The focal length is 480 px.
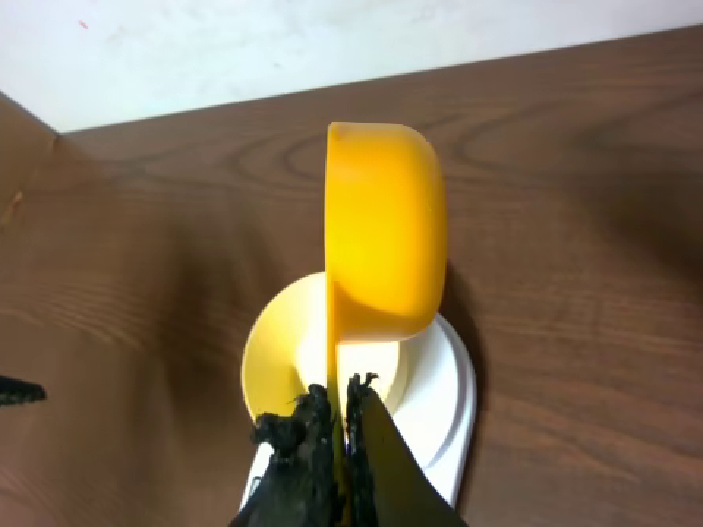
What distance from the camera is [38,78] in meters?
0.71

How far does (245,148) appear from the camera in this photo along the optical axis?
58.2 centimetres

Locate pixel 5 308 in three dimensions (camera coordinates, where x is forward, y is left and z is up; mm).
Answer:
(678, 518, -67)

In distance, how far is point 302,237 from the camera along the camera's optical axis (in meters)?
0.47

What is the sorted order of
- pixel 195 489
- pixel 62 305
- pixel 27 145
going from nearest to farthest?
pixel 195 489
pixel 62 305
pixel 27 145

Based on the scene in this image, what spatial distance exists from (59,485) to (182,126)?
47.6cm

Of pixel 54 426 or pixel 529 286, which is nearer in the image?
pixel 529 286

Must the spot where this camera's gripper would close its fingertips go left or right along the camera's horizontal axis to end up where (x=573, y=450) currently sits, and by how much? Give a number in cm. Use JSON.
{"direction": "right", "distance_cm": 14.1}

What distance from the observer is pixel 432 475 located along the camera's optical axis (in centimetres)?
30.2

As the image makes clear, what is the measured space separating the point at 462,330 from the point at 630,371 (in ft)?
0.36

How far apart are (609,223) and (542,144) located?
92 mm

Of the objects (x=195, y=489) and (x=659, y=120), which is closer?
(x=659, y=120)

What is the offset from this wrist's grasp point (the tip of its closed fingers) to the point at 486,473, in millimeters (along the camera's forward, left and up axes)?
(216, -92, -101)

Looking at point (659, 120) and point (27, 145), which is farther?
point (27, 145)

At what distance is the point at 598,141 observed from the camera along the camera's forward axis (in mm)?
380

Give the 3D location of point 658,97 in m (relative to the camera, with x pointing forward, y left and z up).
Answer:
(0.374, -0.235, 0.128)

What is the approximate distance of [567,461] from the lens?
0.29 metres

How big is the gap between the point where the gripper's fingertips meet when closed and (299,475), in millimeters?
26

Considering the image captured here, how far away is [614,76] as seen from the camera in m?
0.40

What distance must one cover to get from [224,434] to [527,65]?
43.2 cm

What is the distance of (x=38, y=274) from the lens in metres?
0.68

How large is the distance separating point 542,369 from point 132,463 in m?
0.38

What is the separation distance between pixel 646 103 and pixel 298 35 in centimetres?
33.4

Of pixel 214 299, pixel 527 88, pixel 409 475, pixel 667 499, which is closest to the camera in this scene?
pixel 409 475

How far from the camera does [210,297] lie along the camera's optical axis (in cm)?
49.5

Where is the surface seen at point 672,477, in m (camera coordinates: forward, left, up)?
(0.271, -0.178, -0.119)

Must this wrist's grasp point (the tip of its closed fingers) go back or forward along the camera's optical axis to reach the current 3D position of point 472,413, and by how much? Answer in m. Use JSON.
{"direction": "forward", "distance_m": 0.221}
